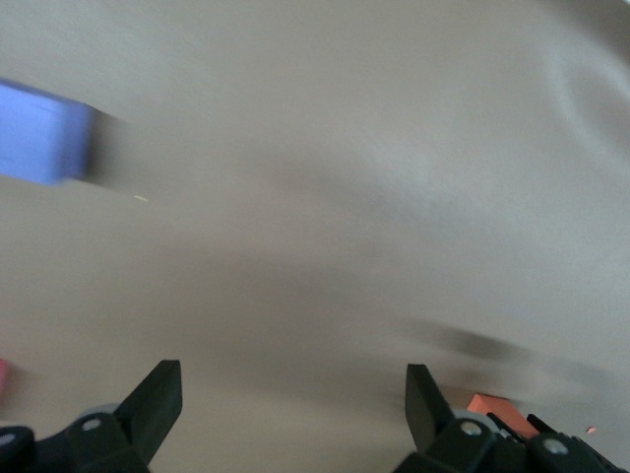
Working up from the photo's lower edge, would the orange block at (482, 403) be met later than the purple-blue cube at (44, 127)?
no
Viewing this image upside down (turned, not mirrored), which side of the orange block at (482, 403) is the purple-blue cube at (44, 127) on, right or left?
right
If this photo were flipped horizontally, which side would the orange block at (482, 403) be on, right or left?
left
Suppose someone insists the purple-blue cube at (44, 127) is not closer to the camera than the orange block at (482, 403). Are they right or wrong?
wrong
